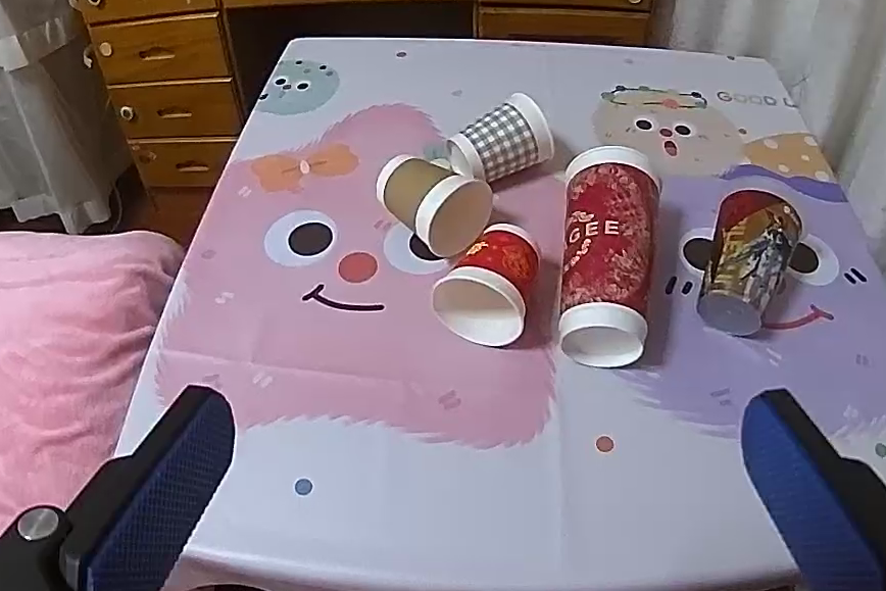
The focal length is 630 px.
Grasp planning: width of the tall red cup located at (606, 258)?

It measures about 0.078 metres.

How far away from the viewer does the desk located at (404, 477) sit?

It's about 0.431 metres away.

